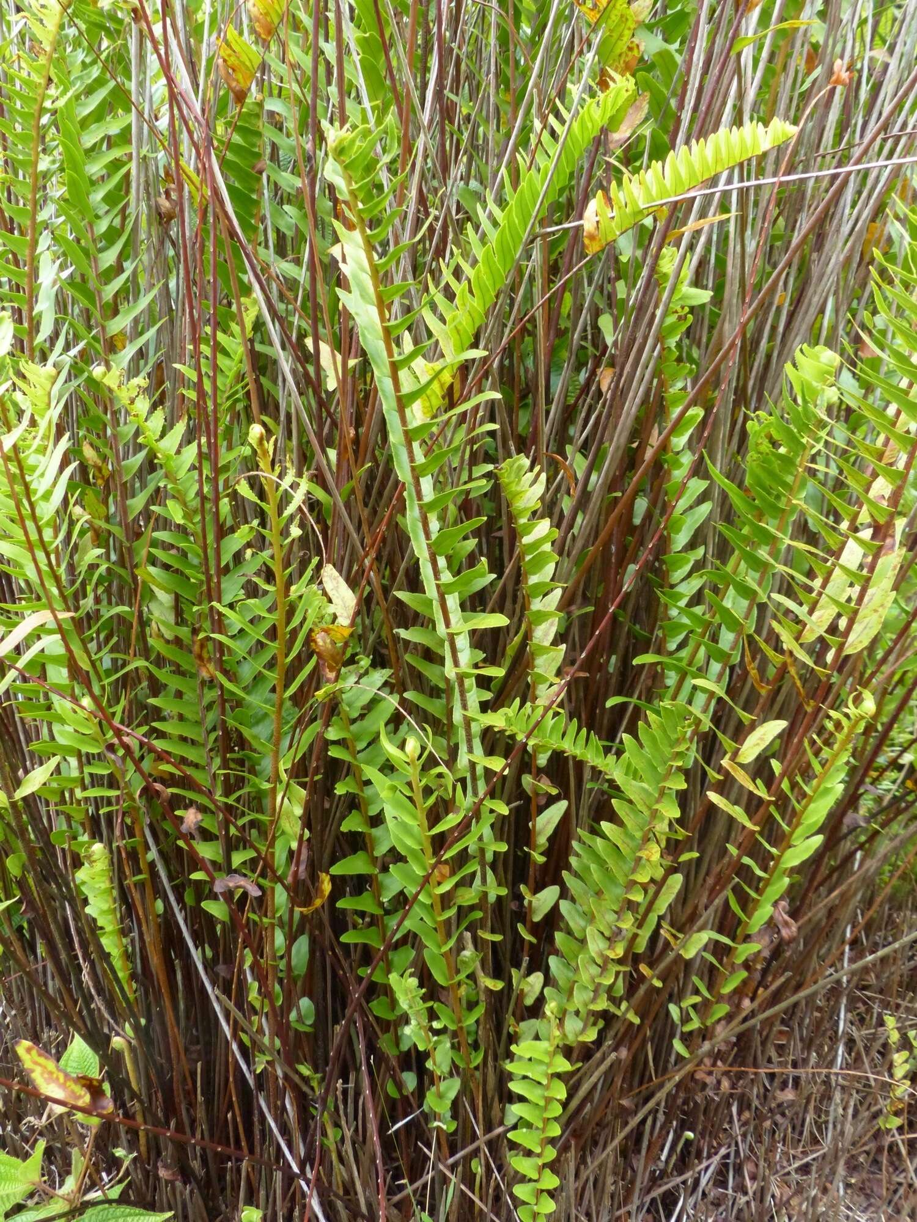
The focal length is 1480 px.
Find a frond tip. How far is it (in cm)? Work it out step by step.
Pixel: (673, 177)
Opposite edges: (583, 228), (781, 118)
Apparent size = sqrt((781 - 583)^2 + (228 - 118)^2) = 227 px
Physical size: about 13.5 cm
Depth = focal length * physical size / apparent size = 1480 * 13.5 / 227 = 88.0 cm
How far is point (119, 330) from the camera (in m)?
1.108
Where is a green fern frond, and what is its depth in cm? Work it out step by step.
Pixel: (522, 217)
Opposite edges: (439, 342), (617, 80)
Apparent size = sqrt((617 - 439)^2 + (342 - 80)^2) = 317 px
Physical size: about 19.6 cm
Depth = focal length * physical size / apparent size = 1480 * 19.6 / 317 = 91.5 cm
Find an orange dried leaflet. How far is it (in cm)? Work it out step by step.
Pixel: (61, 1081)
Opposite edges: (16, 1051), (106, 1112)
Apparent size = sqrt((106 - 16)^2 + (1112 - 1051)^2) = 109 px
Physical size: about 7.2 cm
Depth = focal length * physical size / apparent size = 1480 * 7.2 / 109 = 97.8 cm
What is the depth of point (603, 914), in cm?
105.4
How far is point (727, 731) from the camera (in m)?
1.199
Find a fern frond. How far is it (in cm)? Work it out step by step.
Pixel: (535, 569)
Opposite edges: (521, 454), (543, 694)
Apparent size = sqrt((543 - 521)^2 + (694 - 454)^2) = 241 px
Physical size: about 15.9 cm
Depth = focal length * physical size / apparent size = 1480 * 15.9 / 241 = 97.6 cm
